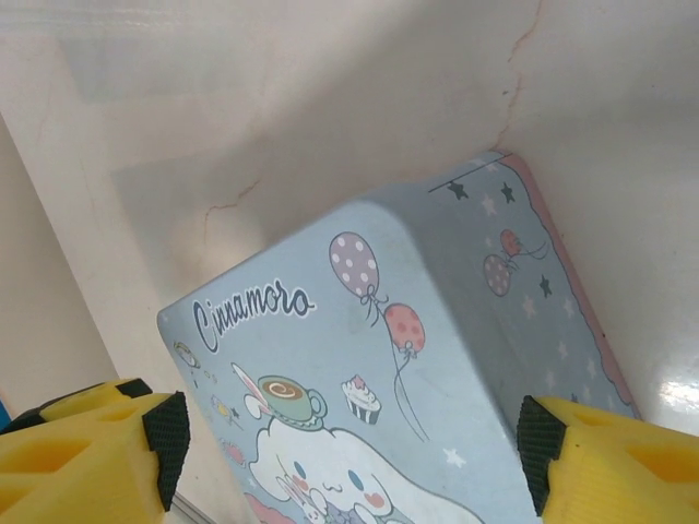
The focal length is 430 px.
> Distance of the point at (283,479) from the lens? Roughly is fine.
Maybe 18 cm.
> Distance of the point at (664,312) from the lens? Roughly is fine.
Maybe 13 cm.
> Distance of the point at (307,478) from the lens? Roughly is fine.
Maybe 17 cm.
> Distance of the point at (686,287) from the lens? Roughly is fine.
Maybe 13 cm.
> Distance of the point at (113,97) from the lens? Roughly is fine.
Maybe 32 cm.
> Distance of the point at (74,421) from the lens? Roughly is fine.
Maybe 8 cm.
